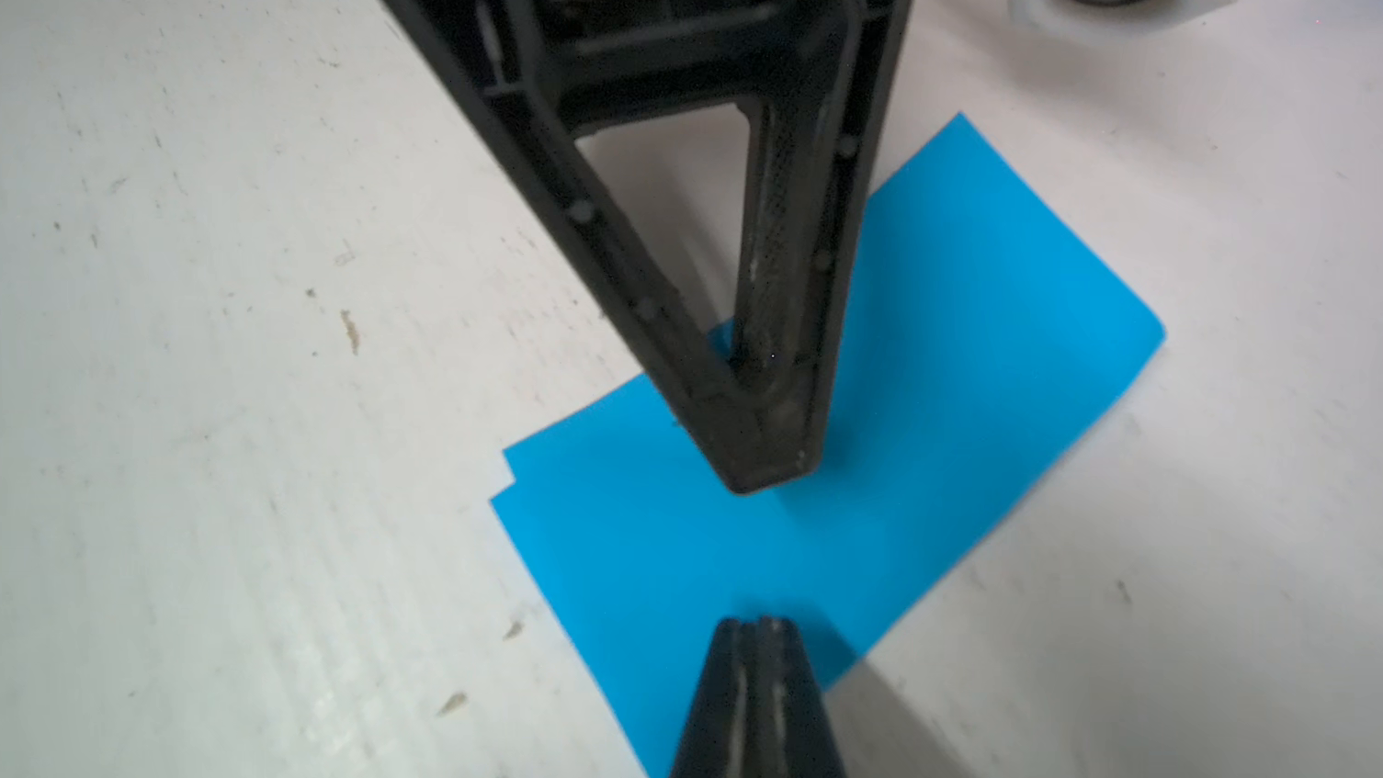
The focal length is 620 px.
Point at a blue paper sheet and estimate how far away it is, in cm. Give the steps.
Location: (997, 339)
Edge pixels: (572, 638), (1092, 254)
Size in the image = sqrt((1092 - 572)^2 + (638 - 254)^2) = 646 px
True size: about 12.9 cm
Depth = focal length * true size / size in the image = 620 * 12.9 / 646 = 12.4 cm
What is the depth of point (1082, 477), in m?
0.117
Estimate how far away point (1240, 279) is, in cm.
14.0
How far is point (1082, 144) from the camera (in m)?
0.159
